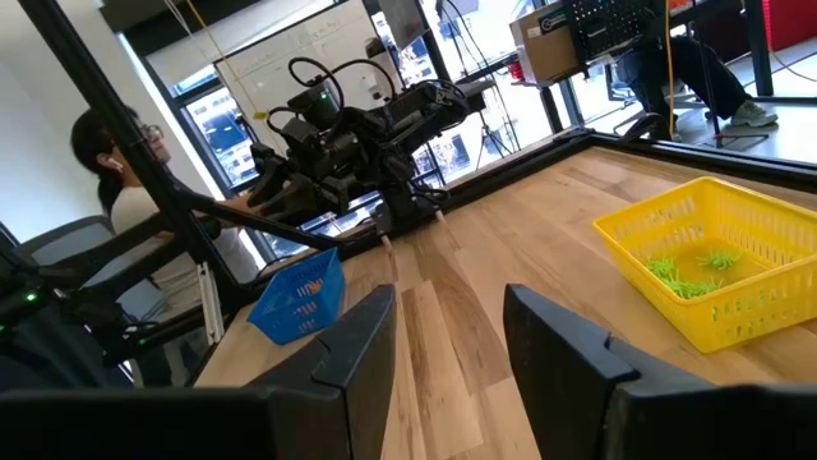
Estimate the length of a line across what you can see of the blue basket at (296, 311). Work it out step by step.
True size ≈ 14.3 cm
Edges: (250, 321), (344, 280)
Size in pixels = √((344 − 250)² + (321 − 280)²) = 103 px
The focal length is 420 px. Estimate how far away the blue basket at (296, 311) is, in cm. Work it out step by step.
Depth = focal length × true size / size in pixels = 420 × 14.3 / 103 = 58.3 cm
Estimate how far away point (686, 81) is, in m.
2.625
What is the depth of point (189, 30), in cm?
308.3
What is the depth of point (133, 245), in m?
0.742
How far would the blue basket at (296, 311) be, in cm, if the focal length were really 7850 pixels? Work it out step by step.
Depth = focal length × true size / size in pixels = 7850 × 14.3 / 103 = 1089.9 cm
